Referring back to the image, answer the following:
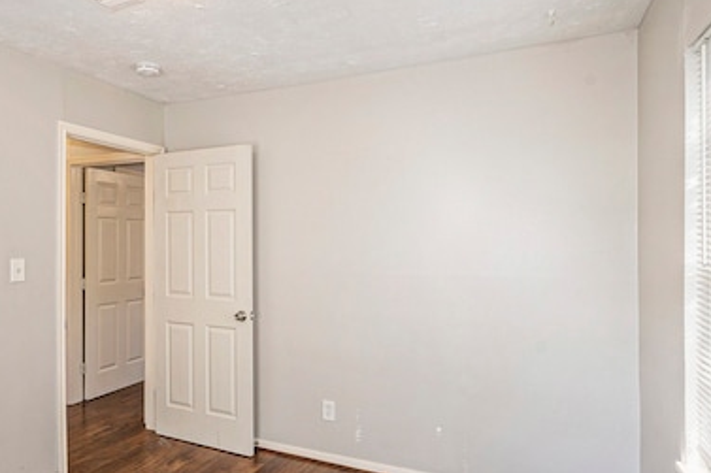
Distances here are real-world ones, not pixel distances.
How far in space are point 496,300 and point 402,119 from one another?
119 cm

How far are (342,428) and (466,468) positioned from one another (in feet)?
2.51

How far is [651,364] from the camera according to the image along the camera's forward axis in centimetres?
250

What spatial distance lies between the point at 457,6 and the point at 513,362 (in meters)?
1.86

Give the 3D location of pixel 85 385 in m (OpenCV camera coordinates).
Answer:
(-2.43, 1.34, 4.27)

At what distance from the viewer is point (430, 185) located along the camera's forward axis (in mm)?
3120

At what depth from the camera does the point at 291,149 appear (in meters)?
3.43

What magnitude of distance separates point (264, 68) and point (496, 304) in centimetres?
193

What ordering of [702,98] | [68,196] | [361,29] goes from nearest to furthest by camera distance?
[702,98] < [361,29] < [68,196]

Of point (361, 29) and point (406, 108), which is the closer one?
point (361, 29)

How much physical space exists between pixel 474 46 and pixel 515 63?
26 centimetres

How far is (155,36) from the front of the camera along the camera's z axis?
2505 millimetres

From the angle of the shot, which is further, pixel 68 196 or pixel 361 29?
pixel 68 196

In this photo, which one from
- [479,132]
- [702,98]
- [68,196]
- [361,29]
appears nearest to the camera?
[702,98]

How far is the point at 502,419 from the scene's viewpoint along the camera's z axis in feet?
9.75

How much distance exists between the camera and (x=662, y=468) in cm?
229

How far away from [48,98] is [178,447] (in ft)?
7.93

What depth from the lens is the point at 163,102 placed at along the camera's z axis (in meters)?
3.70

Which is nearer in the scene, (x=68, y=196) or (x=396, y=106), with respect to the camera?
(x=396, y=106)

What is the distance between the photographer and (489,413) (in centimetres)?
299

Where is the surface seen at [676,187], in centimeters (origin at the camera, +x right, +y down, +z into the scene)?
(116, -18, 210)

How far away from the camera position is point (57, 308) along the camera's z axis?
9.15ft

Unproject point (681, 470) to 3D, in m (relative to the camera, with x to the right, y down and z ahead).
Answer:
(1.10, 0.81, 1.94)
